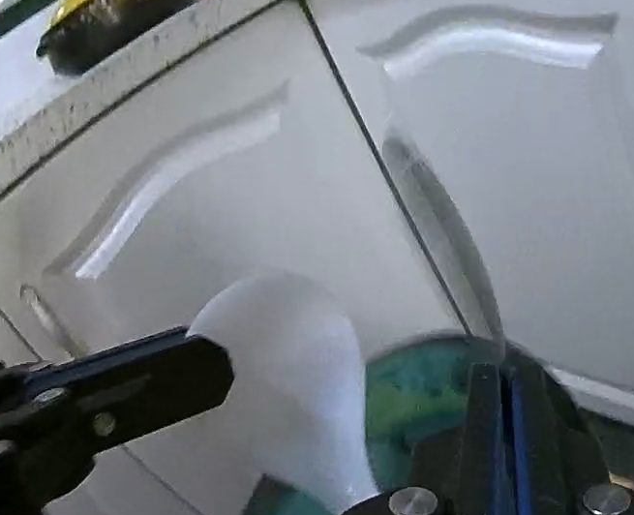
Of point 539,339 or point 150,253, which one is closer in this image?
point 150,253

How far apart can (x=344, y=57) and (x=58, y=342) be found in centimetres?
44.0

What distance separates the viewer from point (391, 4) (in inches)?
21.35

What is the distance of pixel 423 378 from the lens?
0.544 ft

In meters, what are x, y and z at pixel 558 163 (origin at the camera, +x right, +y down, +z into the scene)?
(0.220, -0.088, 0.513)

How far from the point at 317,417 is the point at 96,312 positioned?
49.0cm

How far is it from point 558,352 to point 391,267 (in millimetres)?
254

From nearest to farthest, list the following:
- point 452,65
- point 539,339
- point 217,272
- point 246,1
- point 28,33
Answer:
point 452,65
point 246,1
point 217,272
point 539,339
point 28,33

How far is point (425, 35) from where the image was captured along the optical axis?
53.8cm

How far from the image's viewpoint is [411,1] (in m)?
0.52

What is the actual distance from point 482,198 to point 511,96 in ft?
0.54

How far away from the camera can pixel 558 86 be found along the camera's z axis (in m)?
0.45

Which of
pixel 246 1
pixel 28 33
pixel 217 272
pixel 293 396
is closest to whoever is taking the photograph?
pixel 293 396

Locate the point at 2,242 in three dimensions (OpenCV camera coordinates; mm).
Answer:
(-318, -11, 535)

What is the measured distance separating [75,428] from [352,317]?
0.67 metres

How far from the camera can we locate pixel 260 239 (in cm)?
68.9

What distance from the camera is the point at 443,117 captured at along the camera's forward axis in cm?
60.0

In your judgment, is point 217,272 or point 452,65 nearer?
point 452,65

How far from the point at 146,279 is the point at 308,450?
0.49 meters

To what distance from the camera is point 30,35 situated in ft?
3.20

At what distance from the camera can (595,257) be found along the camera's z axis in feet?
1.84

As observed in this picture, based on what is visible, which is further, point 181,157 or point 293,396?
point 181,157

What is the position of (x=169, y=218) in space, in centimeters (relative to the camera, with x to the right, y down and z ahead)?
(-15.9, -4.0, 62.6)
